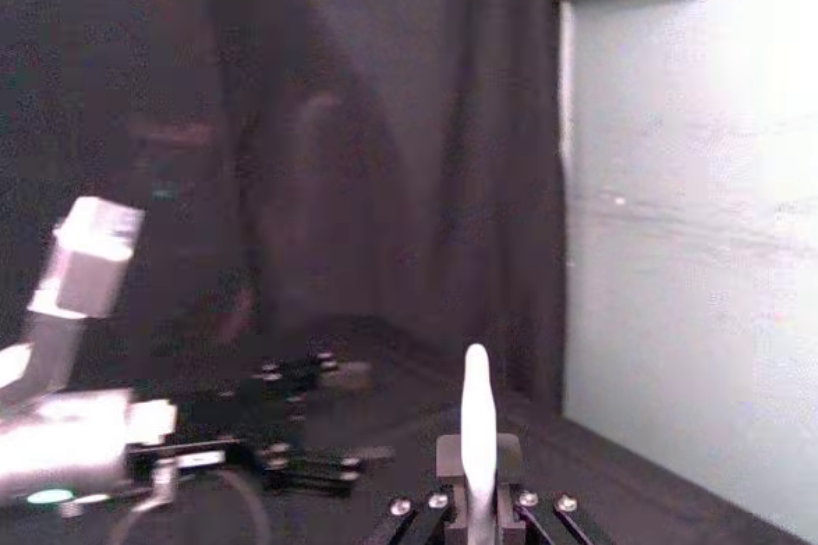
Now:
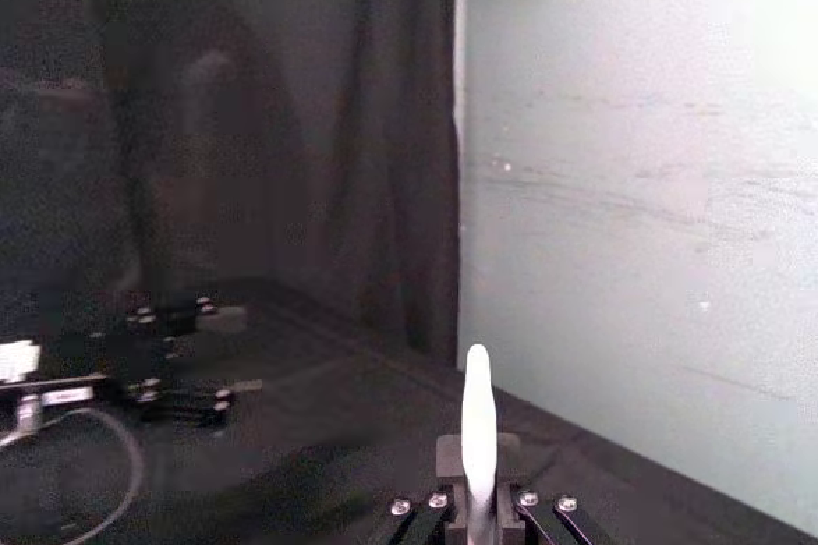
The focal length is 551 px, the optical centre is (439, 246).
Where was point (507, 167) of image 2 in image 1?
[619, 201]
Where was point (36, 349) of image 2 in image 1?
[172, 409]
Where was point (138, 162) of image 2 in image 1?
[252, 203]
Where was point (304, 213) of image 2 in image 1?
[407, 250]
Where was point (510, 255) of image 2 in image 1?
[623, 294]
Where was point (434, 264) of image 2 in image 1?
[540, 301]
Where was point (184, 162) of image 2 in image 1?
[294, 202]
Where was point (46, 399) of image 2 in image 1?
[181, 462]
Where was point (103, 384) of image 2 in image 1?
[234, 447]
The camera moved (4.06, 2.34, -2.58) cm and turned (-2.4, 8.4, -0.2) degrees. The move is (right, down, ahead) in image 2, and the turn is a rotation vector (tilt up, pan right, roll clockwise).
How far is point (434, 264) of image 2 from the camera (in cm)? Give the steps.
Match in image 1: (540, 301)
Lens distortion: small
Corrected for the turn = (540, 301) rotated by (2.4, -8.4, 0.2) degrees = (458, 277)
Shift in x = 458 - 434 = 24 px
Pixels from centre = 458 - 439 = 19 px
Depth = (focal length * move right - pixels from centre * move ahead) / shift = (551 * 4.06 - 19 * (-2.58)) / 24 = (2237.06 - (-49.02)) / 24 = 2286.08 / 24 = 95.3 cm
